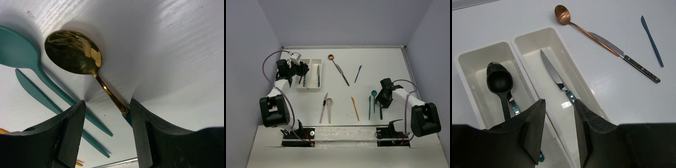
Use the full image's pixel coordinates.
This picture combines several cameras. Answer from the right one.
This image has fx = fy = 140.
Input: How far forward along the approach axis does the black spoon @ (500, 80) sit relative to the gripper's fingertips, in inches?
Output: 3.6 inches
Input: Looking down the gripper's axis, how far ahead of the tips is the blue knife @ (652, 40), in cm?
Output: 28.2 centimeters
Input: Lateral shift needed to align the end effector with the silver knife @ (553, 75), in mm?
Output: 20 millimeters to the left
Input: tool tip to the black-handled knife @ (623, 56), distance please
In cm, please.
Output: 29.1 centimeters
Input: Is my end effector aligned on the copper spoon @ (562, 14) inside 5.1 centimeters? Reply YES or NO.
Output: YES
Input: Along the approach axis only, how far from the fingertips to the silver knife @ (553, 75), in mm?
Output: 130 millimeters
